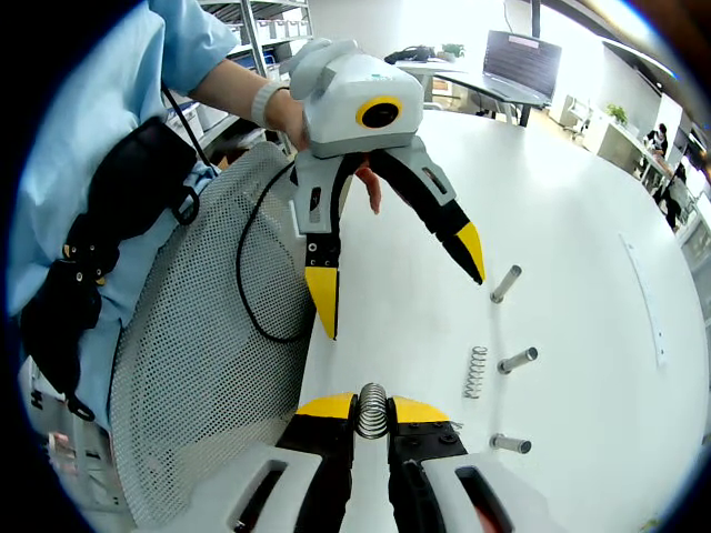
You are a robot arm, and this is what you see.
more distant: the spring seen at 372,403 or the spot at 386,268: spot at 386,268
